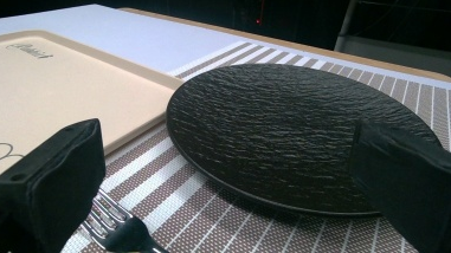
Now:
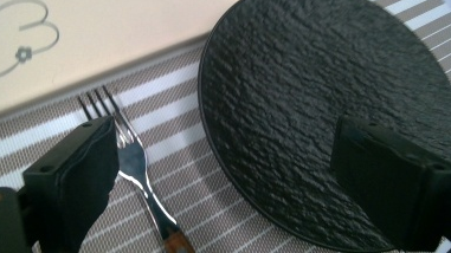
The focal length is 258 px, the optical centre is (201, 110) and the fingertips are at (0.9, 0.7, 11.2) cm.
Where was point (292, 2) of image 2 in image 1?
[220, 79]
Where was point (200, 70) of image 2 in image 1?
[169, 130]
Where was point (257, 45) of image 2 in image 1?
[208, 108]
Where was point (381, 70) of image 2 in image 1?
[310, 94]
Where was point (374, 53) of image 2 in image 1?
[297, 88]
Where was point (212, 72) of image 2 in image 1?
[180, 129]
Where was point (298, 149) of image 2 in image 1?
[289, 160]
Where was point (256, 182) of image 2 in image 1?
[268, 190]
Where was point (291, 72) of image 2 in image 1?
[246, 116]
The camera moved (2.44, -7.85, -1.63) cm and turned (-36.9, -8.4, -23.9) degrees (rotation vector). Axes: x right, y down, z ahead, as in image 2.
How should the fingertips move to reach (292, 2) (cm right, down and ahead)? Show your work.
Same point in image 1: (220, 79)
Lens distortion: small
With the camera's turn undone = (220, 79) rotated by (36.9, 8.4, 23.9) degrees = (332, -108)
Parallax in y = -108 - 2 = -110 px
Pixels from centre = -108 - 110 = -218 px
Depth = (focal length × move down - pixels from centre × move ahead) / parallax = (258 × (-7.85) - (-218) × (-1.63)) / (-110) = (-2025.3 - 355.34) / (-110) = -2380.64 / (-110) = 21.6 cm
Right of the camera = (x - centre x) × depth / focal length = (292 - 201) × 21.6 / 258 = 7.6 cm
Down from the camera = (y - centre y) × depth / focal length = (2 - 110) × 21.6 / 258 = -9.0 cm
Offset = (right, down, depth) - fingertips = (7.6, -9.0, 21.6) - (0.9, 0.7, 11.2) = (6.7, -9.7, 10.4) cm
Would closing now pinch that exact spot? no
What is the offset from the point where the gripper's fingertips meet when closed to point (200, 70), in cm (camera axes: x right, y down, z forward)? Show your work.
Same point in image 1: (169, 130)
Lens distortion: small
With the camera's turn undone = (169, 130) rotated by (36.9, 8.4, 23.9) degrees = (238, -58)
Parallax in y = -58 - 70 = -128 px
Pixels from centre = -58 - 110 = -168 px
Depth = (focal length × move down - pixels from centre × move ahead) / parallax = (258 × (-7.85) - (-168) × (-1.63)) / (-128) = (-2025.3 - 273.84) / (-128) = -2299.14 / (-128) = 18.0 cm
Right of the camera = (x - centre x) × depth / focal length = (200 - 201) × 18.0 / 258 = -0.1 cm
Down from the camera = (y - centre y) × depth / focal length = (70 - 110) × 18.0 / 258 = -2.8 cm
Offset = (right, down, depth) - fingertips = (-0.1, -2.8, 18.0) - (0.9, 0.7, 11.2) = (-1.0, -3.5, 6.8) cm
Would closing now pinch that exact spot? no
